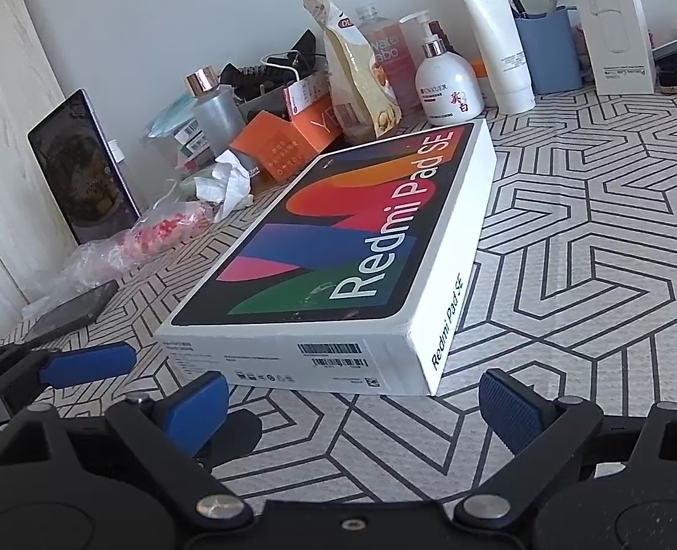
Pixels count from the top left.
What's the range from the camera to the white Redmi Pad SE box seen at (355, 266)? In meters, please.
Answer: ~0.240 m
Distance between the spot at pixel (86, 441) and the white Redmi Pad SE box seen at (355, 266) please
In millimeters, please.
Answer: ~177 mm
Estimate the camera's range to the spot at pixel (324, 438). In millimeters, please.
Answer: ~204 mm
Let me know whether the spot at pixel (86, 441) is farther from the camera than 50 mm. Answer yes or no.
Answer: yes
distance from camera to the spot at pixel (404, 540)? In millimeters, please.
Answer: ~51 mm
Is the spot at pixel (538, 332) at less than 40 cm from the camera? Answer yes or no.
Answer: yes
